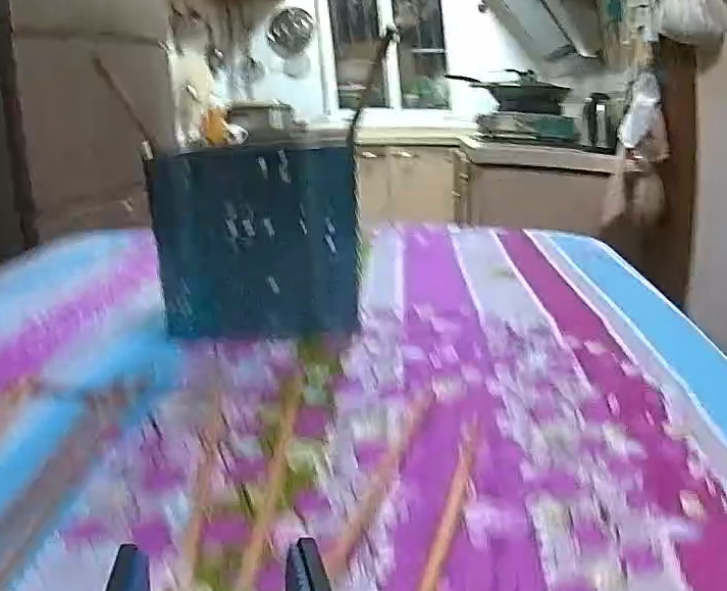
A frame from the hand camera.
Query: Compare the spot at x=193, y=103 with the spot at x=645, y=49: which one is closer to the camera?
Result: The spot at x=645, y=49.
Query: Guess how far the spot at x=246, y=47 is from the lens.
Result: 3.61 m.
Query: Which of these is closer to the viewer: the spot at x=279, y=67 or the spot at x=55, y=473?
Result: The spot at x=55, y=473.
